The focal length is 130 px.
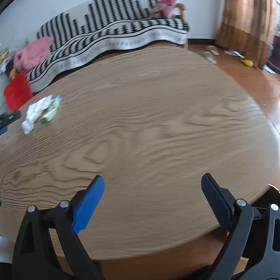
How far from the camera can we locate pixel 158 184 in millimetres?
149

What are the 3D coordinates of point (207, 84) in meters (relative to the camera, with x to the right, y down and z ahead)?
(0.138, -0.118, 0.232)

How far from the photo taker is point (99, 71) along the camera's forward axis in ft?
1.136

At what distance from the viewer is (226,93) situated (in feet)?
0.689

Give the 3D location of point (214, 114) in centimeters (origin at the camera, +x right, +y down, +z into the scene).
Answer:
(12.0, -4.1, 18.7)

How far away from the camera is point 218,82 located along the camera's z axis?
23.2 centimetres

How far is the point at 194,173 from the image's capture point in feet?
0.481

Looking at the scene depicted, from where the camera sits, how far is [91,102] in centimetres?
26.3

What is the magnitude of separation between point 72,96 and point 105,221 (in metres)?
0.301

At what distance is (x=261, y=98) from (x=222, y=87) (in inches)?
39.93

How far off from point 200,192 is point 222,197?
0.069 meters

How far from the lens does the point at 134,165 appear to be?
169 millimetres

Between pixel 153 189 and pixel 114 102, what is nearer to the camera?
pixel 153 189

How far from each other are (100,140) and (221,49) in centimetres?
214.6

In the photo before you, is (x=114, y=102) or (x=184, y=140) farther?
(x=114, y=102)

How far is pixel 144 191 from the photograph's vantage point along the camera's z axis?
0.148m
